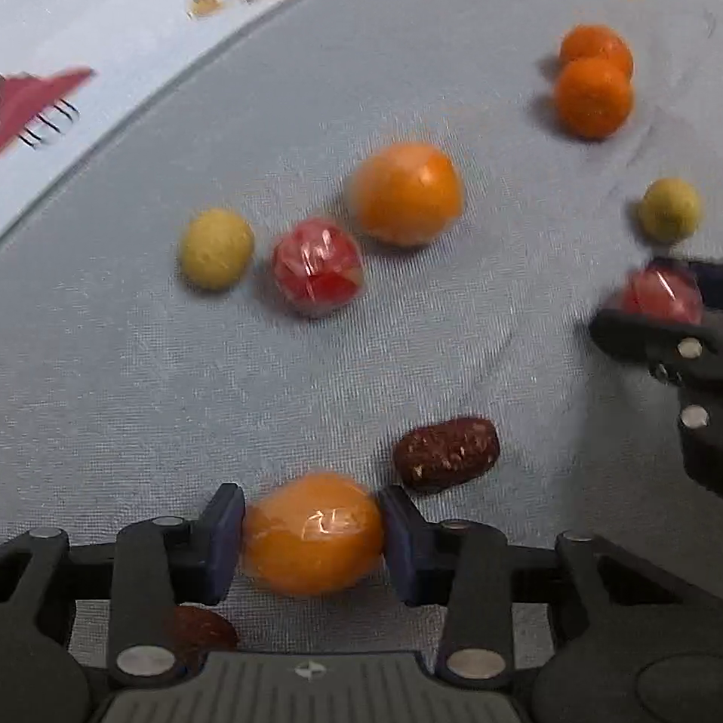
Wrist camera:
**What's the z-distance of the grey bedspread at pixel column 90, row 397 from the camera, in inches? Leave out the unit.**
7.4

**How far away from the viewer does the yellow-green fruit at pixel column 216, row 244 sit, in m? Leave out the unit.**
0.186

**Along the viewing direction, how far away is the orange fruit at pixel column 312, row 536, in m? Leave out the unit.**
0.128

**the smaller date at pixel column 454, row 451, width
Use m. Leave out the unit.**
0.018

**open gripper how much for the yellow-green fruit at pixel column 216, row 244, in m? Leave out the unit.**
0.025

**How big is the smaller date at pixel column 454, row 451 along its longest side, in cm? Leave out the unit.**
3.0

